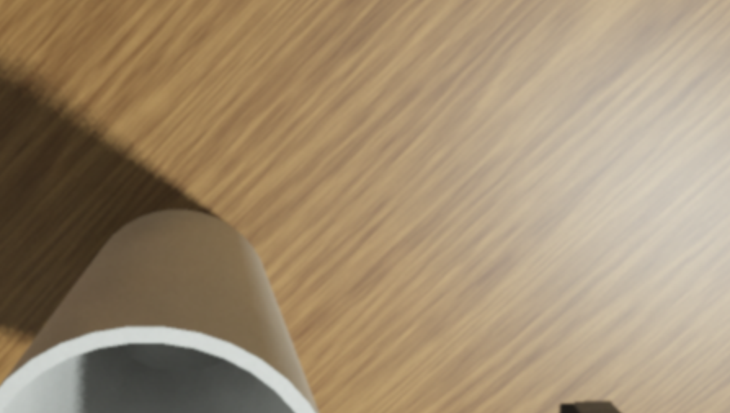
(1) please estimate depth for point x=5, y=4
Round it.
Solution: 11 inches
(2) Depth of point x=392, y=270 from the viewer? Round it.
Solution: 12 inches
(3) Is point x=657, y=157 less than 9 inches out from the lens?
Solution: no
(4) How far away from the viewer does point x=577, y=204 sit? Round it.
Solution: 12 inches
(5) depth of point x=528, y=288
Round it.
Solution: 12 inches
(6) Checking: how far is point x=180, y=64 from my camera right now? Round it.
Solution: 11 inches
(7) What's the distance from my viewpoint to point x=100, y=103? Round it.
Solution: 11 inches
